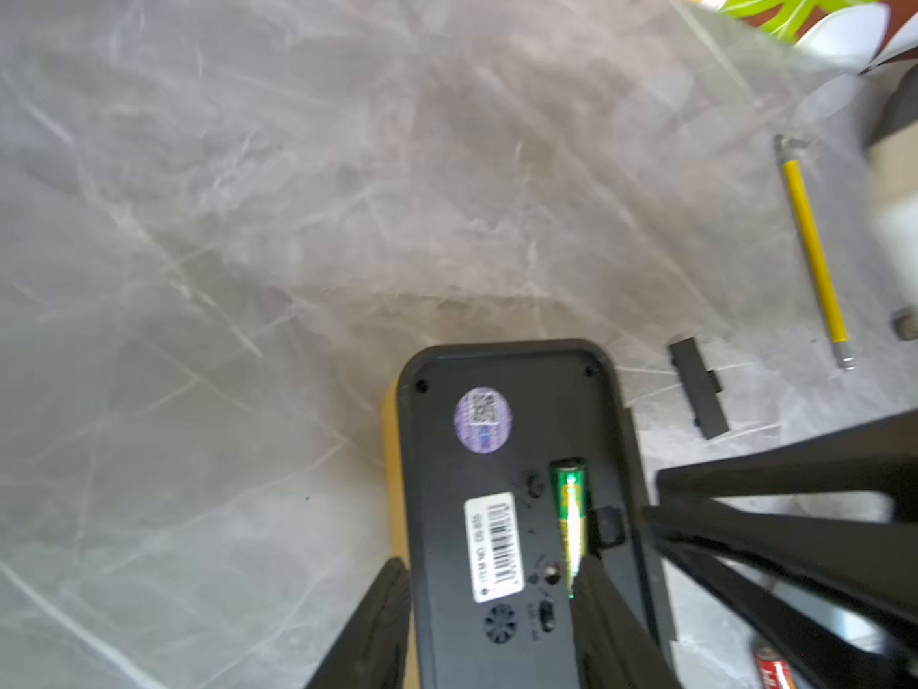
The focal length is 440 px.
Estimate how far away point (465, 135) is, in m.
0.25
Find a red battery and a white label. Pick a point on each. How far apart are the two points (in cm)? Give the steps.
Red battery: at (776, 682), depth ≈ 22.2 cm
White label: at (494, 551), depth ≈ 15.8 cm
Difference in the image plane ≈ 17.1 cm
Depth difference = 22.2 − 15.8 = 6.4 cm
Straight-line distance = √(difference in the image plane² + depth difference²) = √(17.1² + 6.4²) = 18.3 cm
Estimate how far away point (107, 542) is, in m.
0.15
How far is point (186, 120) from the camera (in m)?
0.19
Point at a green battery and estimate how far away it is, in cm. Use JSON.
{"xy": [568, 476], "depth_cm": 17.4}
